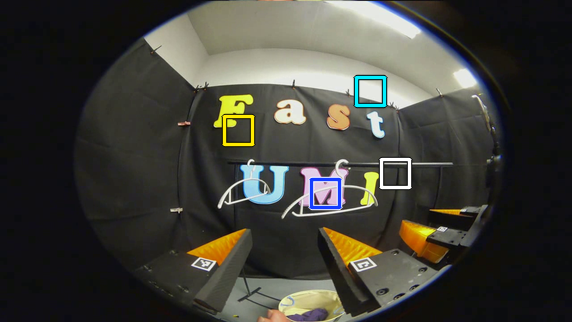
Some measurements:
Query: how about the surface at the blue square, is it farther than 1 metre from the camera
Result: no
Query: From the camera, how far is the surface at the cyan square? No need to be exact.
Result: 0.88 metres
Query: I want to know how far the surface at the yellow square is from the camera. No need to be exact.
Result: 0.77 metres
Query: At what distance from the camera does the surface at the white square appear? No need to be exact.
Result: 0.79 metres
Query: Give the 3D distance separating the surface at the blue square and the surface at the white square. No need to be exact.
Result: 0.57 metres
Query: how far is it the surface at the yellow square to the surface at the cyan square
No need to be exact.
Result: 1.08 metres
